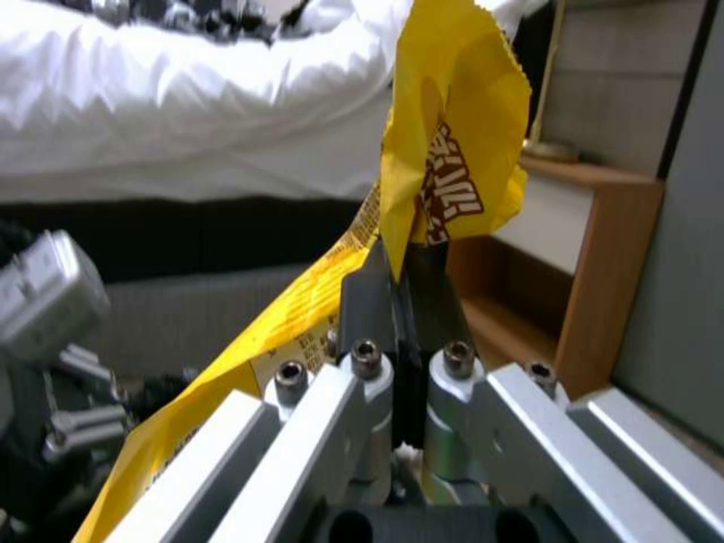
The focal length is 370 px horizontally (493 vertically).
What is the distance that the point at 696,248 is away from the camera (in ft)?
2.777

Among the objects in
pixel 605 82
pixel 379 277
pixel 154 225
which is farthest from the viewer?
pixel 605 82

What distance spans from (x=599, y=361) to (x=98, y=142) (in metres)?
1.142

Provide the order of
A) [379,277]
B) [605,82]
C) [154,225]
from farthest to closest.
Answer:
[605,82] → [154,225] → [379,277]

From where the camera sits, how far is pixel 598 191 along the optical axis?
72.2 cm

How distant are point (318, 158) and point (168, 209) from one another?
1.052 ft

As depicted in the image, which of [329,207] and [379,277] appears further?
[329,207]

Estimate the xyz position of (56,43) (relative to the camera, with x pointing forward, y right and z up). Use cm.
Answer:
(56.5, -47.9, 26.8)

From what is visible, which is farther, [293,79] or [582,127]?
[582,127]

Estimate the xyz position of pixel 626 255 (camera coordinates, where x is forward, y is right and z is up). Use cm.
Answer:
(83.7, 61.1, 2.9)

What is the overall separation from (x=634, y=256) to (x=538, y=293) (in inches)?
13.00

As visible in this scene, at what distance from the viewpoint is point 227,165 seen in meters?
0.734

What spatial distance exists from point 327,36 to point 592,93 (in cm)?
74.2

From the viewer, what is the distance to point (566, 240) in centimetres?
80.4

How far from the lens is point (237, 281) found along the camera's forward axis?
2.599ft

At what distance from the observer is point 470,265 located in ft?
3.784

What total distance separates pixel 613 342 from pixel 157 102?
1.107 metres

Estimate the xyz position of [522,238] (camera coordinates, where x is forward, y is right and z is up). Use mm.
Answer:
(898, 393, 61)

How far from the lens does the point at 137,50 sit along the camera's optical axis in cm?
62.2

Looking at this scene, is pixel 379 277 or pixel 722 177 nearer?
pixel 379 277

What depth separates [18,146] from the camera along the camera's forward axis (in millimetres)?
560

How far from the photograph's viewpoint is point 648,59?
88.7 cm

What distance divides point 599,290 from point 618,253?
0.242ft
